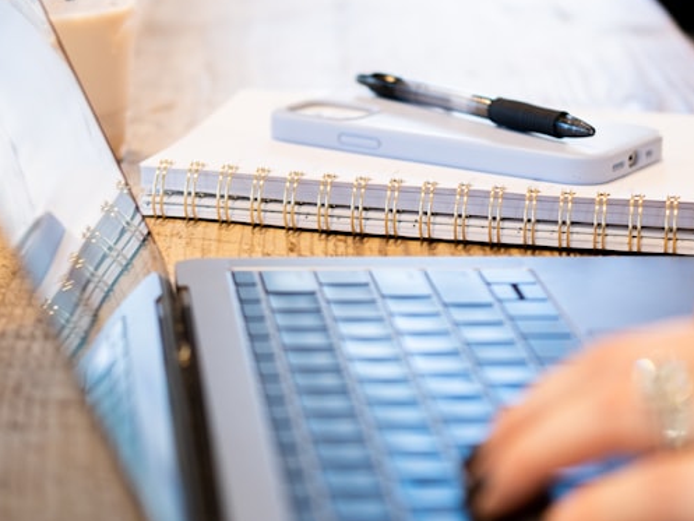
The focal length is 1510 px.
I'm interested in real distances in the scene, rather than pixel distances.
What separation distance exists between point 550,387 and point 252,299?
0.19m

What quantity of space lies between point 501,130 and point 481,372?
0.25 meters

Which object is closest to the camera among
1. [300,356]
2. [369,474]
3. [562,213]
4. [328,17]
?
[369,474]

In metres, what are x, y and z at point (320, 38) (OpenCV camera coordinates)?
(-0.02, -0.17, 1.14)

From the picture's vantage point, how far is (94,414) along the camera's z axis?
1.77 feet

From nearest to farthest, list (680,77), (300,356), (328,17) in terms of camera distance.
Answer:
1. (300,356)
2. (680,77)
3. (328,17)

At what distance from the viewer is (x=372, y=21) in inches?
46.8

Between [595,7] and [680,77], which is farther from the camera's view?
[595,7]

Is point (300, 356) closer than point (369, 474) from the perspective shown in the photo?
No

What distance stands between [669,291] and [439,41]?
0.50 m

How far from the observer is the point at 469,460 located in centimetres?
48

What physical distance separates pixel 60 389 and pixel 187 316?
6 cm

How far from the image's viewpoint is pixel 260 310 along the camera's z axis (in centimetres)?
61

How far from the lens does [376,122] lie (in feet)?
2.60

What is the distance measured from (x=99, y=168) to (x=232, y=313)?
12 centimetres

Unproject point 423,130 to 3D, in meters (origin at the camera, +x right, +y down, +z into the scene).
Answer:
(0.04, -0.07, 0.78)

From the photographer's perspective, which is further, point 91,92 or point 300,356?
point 91,92

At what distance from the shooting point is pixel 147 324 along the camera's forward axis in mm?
594

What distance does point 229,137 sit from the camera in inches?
32.3

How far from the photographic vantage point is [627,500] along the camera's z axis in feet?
1.36

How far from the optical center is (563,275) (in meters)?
0.66

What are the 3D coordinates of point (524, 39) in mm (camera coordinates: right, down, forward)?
(132, -164, 1118)

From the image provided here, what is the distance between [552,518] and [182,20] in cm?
86
